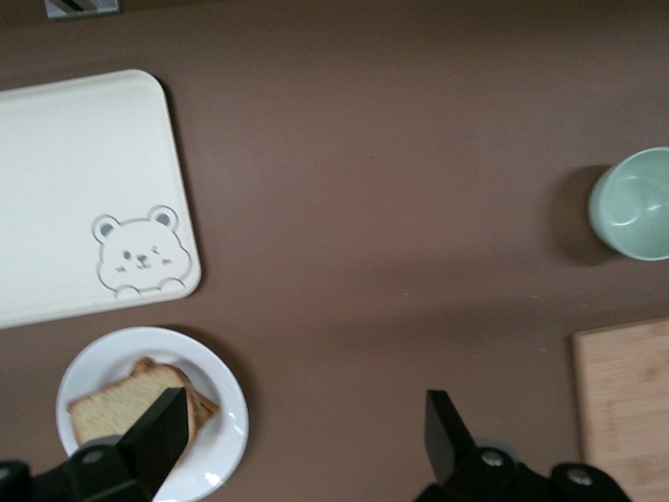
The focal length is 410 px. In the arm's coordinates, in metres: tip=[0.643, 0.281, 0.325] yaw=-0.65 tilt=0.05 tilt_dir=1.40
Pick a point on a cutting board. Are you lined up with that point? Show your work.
Cutting board: at (96, 237)
Spot straight below the gripper: (331, 282)
Gap right in the image ~ -0.283 m
Gap up in the image ~ 0.058 m
Image right, in the arm's axes = (cos(yaw), sin(yaw)) = (cos(-0.65), sin(-0.65)) = (0.796, -0.605)
Image up, in the arm's axes = (-sin(yaw), cos(yaw)) = (0.605, 0.796)
Move = gap right * image right + gap up * image up = -0.283 * (0.796, -0.605) + 0.058 * (0.605, 0.796) = (-0.190, 0.217) m
Goal = tip + move = (0.643, 0.281) + (-0.190, 0.217) = (0.453, 0.498) m
Distance to move = sqrt((-0.190)**2 + 0.217**2) = 0.288 m
Lined up (within 0.02 m)? 0.288 >= 0.02, so no
